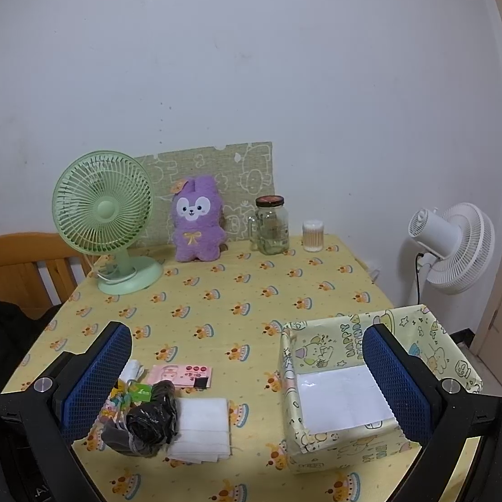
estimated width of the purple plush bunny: 120 mm
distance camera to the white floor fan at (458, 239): 631 mm
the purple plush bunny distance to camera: 689 mm
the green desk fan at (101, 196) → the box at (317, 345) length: 448 mm
